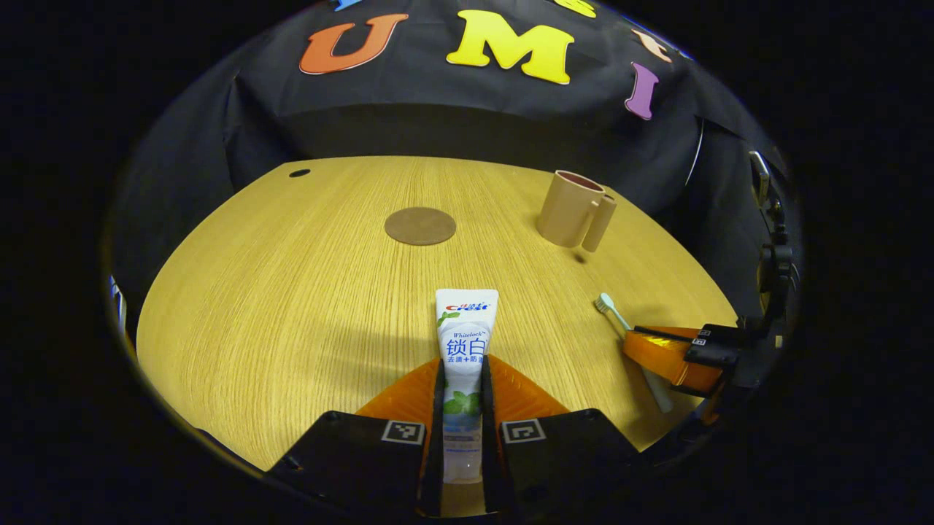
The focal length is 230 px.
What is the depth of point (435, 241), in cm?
26.4
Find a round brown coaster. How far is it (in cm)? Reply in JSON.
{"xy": [419, 227], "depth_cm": 28.6}
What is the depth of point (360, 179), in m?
0.393
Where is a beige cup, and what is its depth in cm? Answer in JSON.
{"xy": [579, 206], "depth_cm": 24.5}
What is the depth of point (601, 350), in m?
0.175
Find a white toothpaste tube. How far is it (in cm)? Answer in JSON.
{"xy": [465, 307], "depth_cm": 16.4}
